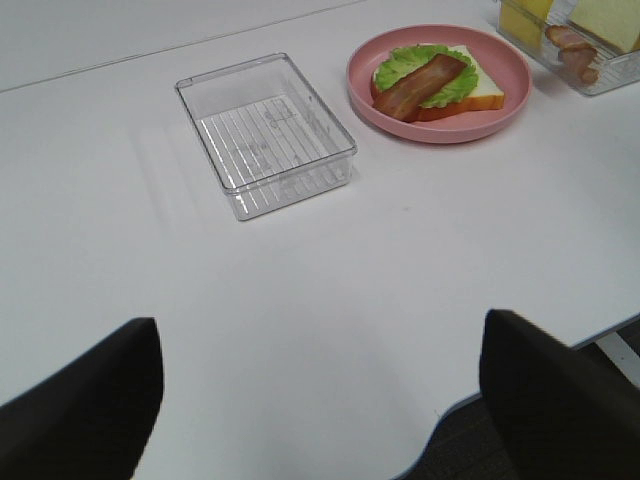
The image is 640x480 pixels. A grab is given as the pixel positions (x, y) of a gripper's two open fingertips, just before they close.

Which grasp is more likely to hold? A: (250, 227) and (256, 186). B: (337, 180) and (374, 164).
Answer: A

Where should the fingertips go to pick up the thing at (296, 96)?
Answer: [[290, 119], [334, 107]]

